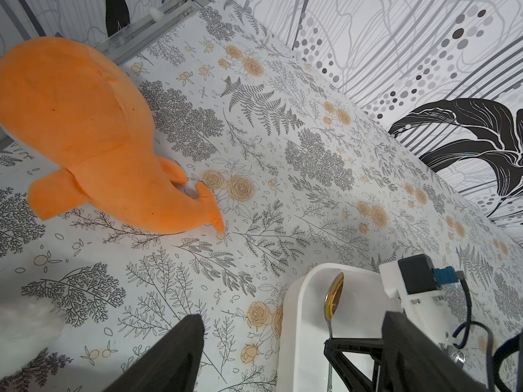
Which way should you move, and how far in each direction, so you point directly at the storage box at pixel <289, 322>?
Answer:
0.0 centimeters to the left, 14.9 centimeters down
What's the vertical misalignment between the gripper heading and the orange plush toy at pixel <84, 135>, seen in the wrist cam?
Answer:
4.7 centimeters up
Must the end effector translate rightward to align with the spoon at pixel <333, 299>?
Answer:
yes
how far sideways is the orange plush toy at pixel <84, 135> from the tool tip
Answer:
17.5 centimeters to the left
What's the approach distance from the fingertips to the orange plush toy at pixel <84, 135>?
Answer:
12.8 centimeters
